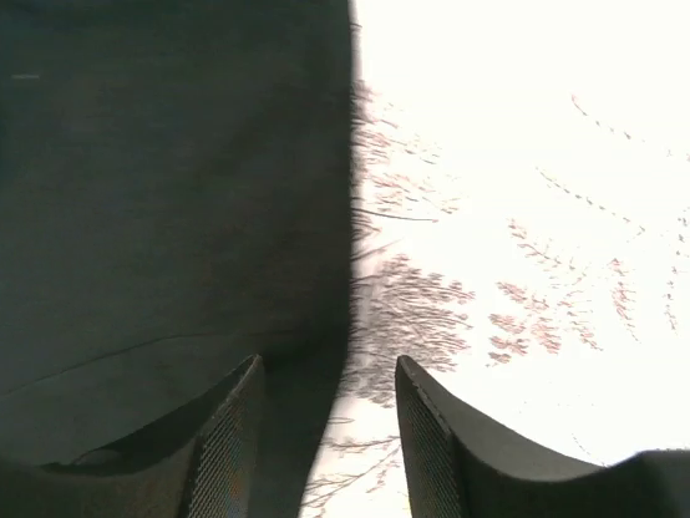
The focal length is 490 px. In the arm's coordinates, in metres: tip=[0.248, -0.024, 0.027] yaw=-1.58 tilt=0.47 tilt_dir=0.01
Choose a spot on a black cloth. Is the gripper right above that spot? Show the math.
Black cloth: at (142, 206)
Where the gripper would land: (329, 341)
Gap right in the image ≈ -0.055 m
Gap up in the image ≈ 0.046 m
Image right, in the arm's axes = (cos(yaw), sin(yaw)) = (cos(-1.58), sin(-1.58)) = (-0.009, -1.000)
Image up, in the arm's axes = (-sin(yaw), cos(yaw)) = (1.000, -0.009)
Move = gap right * image right + gap up * image up = -0.055 * (-0.009, -1.000) + 0.046 * (1.000, -0.009) = (0.046, 0.055) m
New position = tip + move = (0.248, -0.024) + (0.046, 0.055) = (0.294, 0.031) m
Length of the move = sqrt(0.046^2 + 0.055^2) = 0.072 m
Lined up (within 0.02 m)? 0.072 >= 0.02, so no
